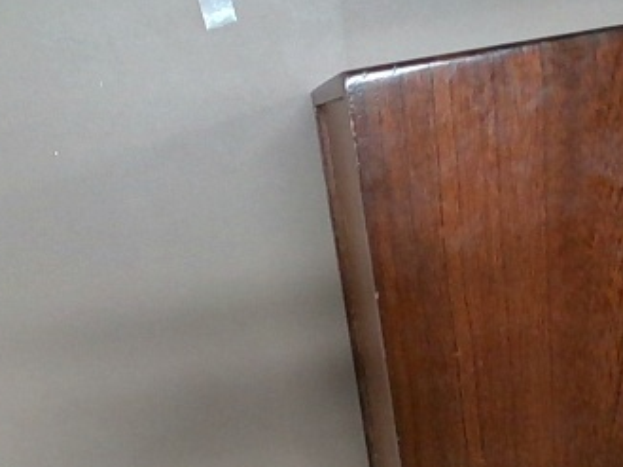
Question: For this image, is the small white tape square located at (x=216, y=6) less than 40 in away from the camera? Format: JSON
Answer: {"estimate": true}

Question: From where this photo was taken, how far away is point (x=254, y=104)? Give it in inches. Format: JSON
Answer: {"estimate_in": 22.1}

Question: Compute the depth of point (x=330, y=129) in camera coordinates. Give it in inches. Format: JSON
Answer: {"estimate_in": 19.4}

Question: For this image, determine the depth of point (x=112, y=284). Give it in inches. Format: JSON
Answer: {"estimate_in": 22.4}

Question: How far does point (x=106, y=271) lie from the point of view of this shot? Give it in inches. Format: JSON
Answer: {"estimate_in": 22.4}

